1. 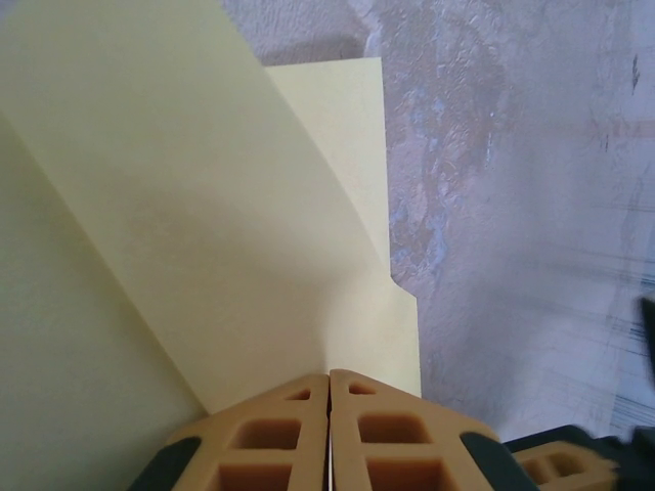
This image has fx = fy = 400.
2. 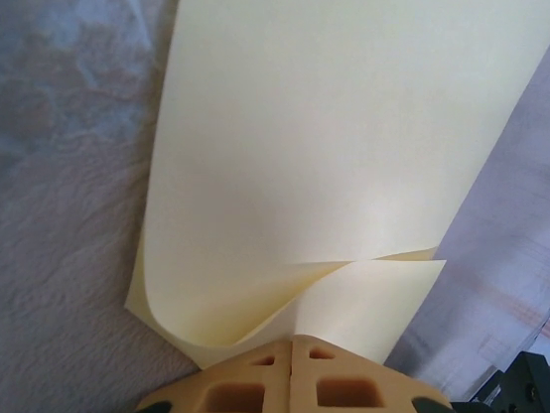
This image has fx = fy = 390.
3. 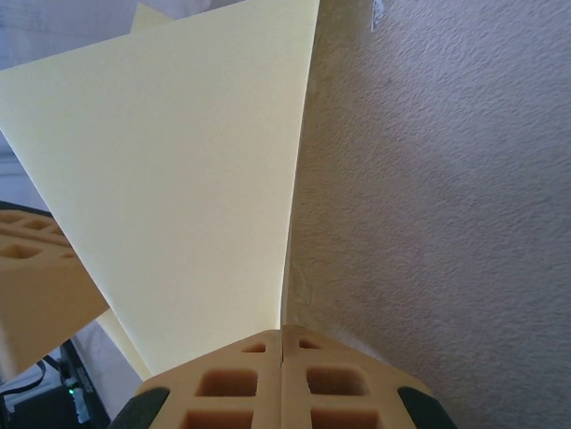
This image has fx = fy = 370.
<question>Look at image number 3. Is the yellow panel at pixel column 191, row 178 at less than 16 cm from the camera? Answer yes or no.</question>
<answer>yes</answer>
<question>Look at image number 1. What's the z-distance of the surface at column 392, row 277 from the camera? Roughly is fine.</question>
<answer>It's 11 cm away.</answer>
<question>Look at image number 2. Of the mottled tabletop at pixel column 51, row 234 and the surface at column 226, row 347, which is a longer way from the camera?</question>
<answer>My answer is the surface at column 226, row 347.</answer>
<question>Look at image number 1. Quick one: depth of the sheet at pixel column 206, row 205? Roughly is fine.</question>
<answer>Depth: 7 cm.</answer>
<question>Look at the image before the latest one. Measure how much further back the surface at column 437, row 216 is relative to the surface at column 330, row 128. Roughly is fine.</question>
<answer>by 5 cm</answer>
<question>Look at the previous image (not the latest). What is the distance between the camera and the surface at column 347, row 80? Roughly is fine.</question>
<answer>Its depth is about 7 cm.</answer>
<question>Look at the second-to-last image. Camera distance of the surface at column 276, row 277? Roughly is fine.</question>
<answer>It's 8 cm away.</answer>
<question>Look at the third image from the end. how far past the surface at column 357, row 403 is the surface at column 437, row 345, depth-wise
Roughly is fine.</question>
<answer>Just about 6 cm.</answer>
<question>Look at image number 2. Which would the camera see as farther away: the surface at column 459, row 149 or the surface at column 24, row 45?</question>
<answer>I think the surface at column 459, row 149.</answer>
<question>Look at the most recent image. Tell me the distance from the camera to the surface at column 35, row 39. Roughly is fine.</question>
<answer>Looks like 34 cm.</answer>
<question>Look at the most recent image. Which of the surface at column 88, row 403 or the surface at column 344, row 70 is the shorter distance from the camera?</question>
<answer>That would be the surface at column 344, row 70.</answer>
